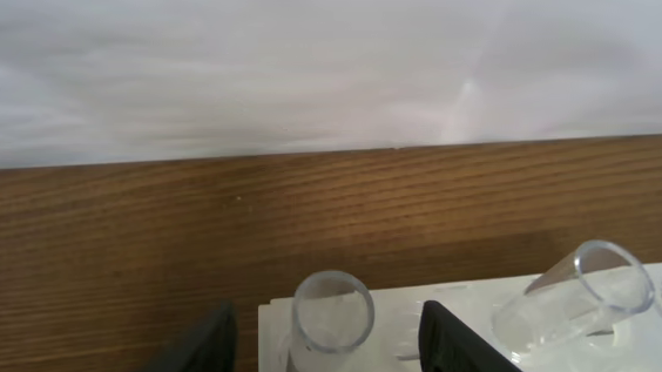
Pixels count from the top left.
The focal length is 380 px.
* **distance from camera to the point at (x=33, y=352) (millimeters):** 185
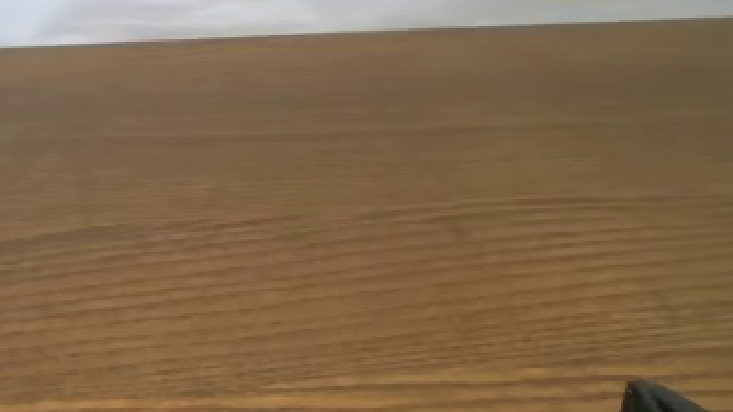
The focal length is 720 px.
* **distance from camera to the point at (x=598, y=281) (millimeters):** 376
